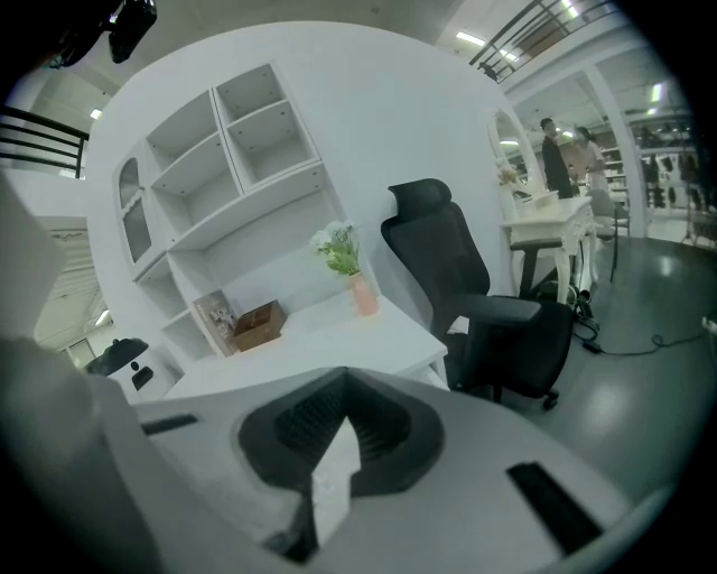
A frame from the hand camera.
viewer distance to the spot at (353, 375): 94 millimetres
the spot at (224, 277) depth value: 711 millimetres
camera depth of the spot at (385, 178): 725 millimetres
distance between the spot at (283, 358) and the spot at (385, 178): 852 millimetres
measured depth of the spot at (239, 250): 700 millimetres
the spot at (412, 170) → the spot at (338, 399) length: 967 millimetres
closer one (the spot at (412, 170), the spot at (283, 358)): the spot at (283, 358)
